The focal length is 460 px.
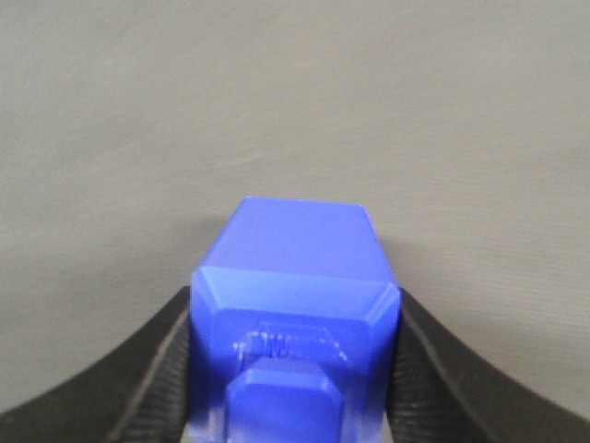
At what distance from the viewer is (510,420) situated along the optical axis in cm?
7.2

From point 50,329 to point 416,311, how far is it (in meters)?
0.204

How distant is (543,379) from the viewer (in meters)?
0.206

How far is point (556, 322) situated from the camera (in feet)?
0.699

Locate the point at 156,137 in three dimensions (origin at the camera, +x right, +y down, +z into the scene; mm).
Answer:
(-73, -36, 240)

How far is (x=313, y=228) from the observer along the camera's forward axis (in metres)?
0.148

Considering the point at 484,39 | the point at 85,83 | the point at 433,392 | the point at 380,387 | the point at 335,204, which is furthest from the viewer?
the point at 85,83

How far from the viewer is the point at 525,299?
21.8 cm

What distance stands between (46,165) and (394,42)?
7.76 inches

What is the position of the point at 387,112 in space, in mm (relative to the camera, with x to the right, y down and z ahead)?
(45, -46, 223)

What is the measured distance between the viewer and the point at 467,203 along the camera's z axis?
9.20 inches

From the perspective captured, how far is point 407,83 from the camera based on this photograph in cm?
22.4

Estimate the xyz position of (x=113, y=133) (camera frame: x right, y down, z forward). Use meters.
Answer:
(-0.097, -0.039, 0.245)

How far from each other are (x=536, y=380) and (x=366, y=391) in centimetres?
14.3

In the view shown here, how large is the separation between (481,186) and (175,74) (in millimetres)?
169

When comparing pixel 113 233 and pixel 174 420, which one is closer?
pixel 174 420

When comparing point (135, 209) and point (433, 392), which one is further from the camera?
point (135, 209)

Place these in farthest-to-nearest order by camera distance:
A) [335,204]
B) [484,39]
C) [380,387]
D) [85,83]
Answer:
[85,83] → [484,39] → [335,204] → [380,387]

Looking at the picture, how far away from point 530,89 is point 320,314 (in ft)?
0.663

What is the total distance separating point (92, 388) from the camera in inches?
3.21

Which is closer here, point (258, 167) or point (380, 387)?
point (380, 387)

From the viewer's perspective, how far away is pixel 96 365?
0.086 meters
